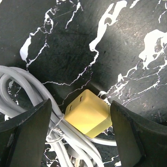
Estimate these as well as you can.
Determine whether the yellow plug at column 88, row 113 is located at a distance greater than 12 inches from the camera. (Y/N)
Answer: N
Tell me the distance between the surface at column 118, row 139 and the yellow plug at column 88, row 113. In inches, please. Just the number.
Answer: 1.6
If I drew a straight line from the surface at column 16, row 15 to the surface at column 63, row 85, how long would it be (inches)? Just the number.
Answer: 3.3
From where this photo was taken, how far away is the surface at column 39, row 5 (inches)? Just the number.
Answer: 4.8
